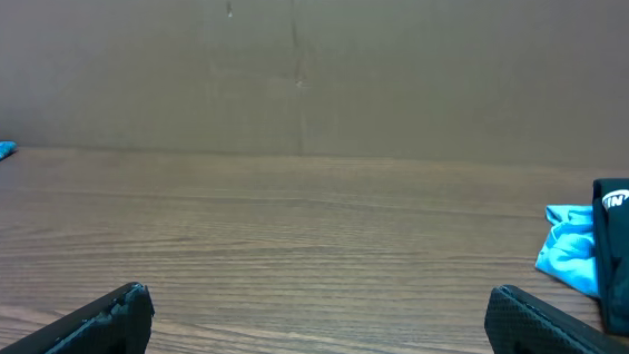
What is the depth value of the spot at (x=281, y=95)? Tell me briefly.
The camera depth at the spot at (x=281, y=95) is 60.4 centimetres.

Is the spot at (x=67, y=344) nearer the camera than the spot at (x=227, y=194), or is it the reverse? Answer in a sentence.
In the comparison between the spot at (x=67, y=344) and the spot at (x=227, y=194), the closer to the camera is the spot at (x=67, y=344).

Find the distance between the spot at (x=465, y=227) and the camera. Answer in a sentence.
From the viewpoint of this photo, the spot at (x=465, y=227) is 44.0 centimetres away.

